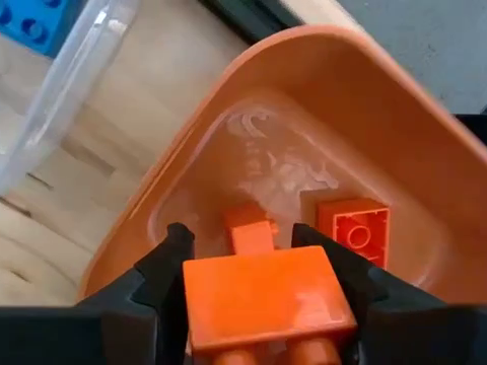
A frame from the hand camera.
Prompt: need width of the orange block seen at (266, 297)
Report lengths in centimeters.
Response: Looks like 1.8 cm.

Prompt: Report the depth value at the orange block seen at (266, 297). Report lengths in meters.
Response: Approximately 0.069 m.

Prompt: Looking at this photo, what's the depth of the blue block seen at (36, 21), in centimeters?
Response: The depth is 14.4 cm.

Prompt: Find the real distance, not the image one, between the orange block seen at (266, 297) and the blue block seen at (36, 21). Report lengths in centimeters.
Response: It's about 15.0 cm.

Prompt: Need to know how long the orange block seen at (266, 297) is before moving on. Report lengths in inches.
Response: 1.3 in, roughly.

